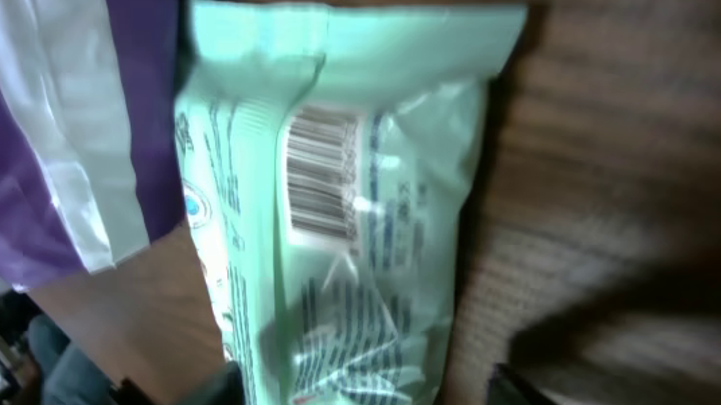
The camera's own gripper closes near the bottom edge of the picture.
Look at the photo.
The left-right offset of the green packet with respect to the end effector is 0.5 centimeters to the left.
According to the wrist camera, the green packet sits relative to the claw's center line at 6.1 centimeters up.
